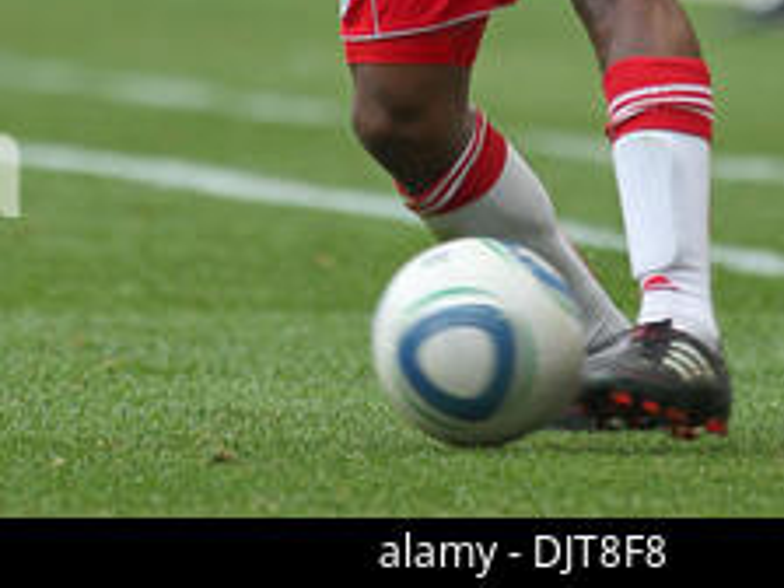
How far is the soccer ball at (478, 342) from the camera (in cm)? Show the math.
Opposite edges: (370, 342), (585, 342)
Physical span ≈ 28.3 cm
Apparent span = 585 − 370 = 215 px
Focal length ≈ 6940 px
Depth = focal length × physical span / apparent span = 6940 × 28.3 / 215 = 913.5 cm
